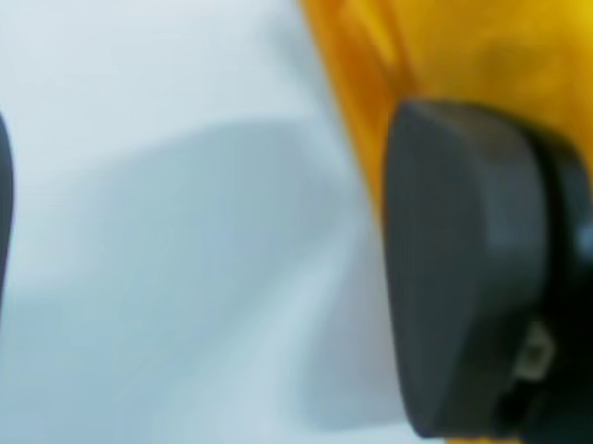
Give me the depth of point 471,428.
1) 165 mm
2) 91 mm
2
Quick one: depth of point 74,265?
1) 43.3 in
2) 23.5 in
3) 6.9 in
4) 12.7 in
3
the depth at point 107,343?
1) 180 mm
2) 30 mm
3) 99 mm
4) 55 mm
1
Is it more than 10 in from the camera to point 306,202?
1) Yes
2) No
2
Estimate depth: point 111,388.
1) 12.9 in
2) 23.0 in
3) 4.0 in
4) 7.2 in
4
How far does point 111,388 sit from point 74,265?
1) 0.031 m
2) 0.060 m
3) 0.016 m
1
